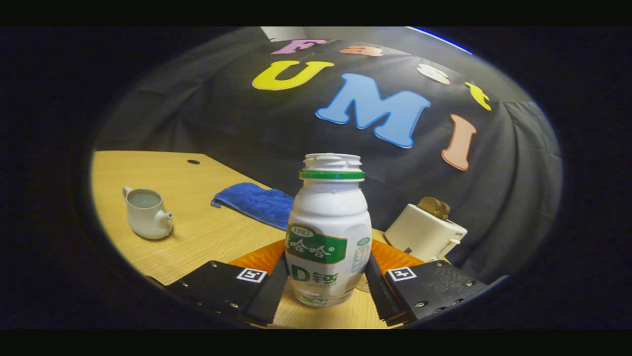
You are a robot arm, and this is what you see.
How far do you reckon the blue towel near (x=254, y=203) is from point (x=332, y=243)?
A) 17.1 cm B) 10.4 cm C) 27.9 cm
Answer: C
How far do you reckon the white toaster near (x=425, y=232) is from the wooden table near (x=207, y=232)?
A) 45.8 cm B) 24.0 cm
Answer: A
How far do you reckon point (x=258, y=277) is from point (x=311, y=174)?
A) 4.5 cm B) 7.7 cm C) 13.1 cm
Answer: B
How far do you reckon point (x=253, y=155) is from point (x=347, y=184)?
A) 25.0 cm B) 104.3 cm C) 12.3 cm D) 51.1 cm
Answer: D
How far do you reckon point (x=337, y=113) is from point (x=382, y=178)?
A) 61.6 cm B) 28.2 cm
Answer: B
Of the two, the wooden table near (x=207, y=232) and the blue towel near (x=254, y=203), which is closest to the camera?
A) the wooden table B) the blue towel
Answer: A
